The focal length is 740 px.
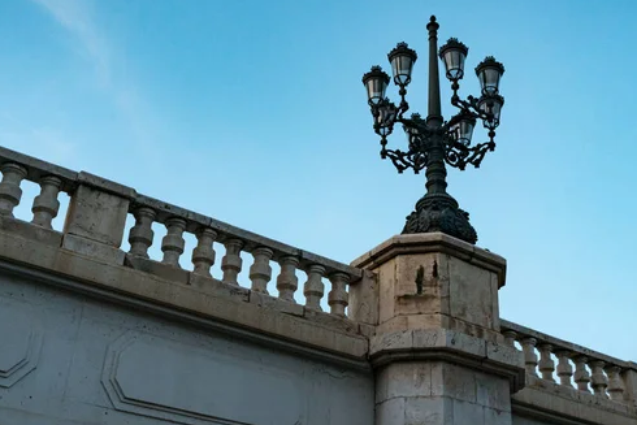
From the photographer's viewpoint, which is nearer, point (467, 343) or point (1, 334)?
point (1, 334)

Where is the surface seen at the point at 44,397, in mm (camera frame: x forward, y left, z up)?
(5610, 2066, -1395)

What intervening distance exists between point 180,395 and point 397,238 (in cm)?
276

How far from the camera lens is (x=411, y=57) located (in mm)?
9777

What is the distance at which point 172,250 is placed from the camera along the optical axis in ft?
21.8

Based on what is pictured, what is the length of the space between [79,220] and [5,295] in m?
0.88

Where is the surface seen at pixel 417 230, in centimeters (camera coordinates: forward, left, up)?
(812, -109, -20)

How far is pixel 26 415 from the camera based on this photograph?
546 cm

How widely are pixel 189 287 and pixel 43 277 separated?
1182mm

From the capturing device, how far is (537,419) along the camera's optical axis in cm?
811

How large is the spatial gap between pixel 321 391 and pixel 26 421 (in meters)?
2.66

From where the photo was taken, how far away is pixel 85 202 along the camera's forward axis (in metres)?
6.38

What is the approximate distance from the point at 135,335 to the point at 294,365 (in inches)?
60.6

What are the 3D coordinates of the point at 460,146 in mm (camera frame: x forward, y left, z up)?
(9572, -1833, 852)

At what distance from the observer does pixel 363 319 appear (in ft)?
24.7

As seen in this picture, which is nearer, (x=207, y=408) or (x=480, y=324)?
(x=207, y=408)

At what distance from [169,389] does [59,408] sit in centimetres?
89

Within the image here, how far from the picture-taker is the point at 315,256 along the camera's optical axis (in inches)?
297

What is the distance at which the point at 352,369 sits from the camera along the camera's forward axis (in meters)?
7.23

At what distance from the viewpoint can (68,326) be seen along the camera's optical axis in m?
5.91
